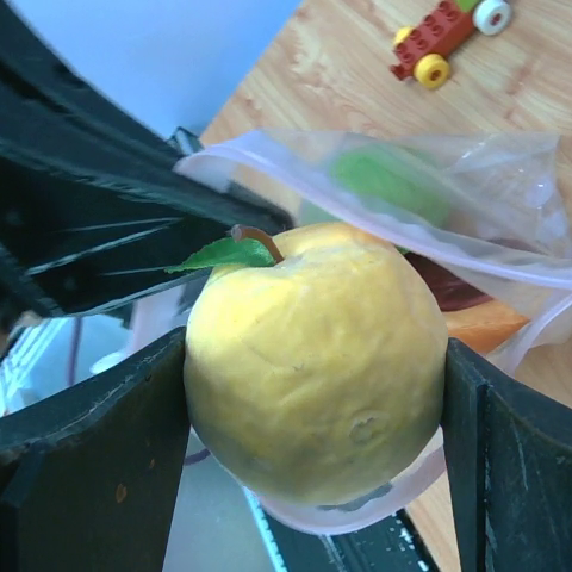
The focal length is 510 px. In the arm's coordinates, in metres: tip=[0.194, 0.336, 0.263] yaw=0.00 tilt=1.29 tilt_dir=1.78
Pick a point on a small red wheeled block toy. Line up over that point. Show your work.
Small red wheeled block toy: at (447, 30)
Where the gripper would land: (317, 344)
Error right in the picture ~ -0.030 m (measured in the arm's xy plane; from this camera angle, the point appears right of the landing spot)
Error up in the picture ~ 0.312 m
Picture right, in the arm's axes = (cos(yaw), sin(yaw)) = (cos(0.00), sin(0.00)) = (1.000, 0.000)
Picture up, in the arm's axes = (-sin(yaw), cos(yaw)) = (0.000, 1.000)
Move = error right * picture right + error up * picture up = -0.030 * (1.000, 0.000) + 0.312 * (0.000, 1.000) = (-0.030, 0.312) m
Goal = tip + move = (0.194, 0.336) + (-0.030, 0.312) = (0.164, 0.648) m
Distance to move = sqrt((-0.030)**2 + 0.312**2) = 0.313 m
Lined up before moving (within 0.02 m)? 0.313 >= 0.02, so no
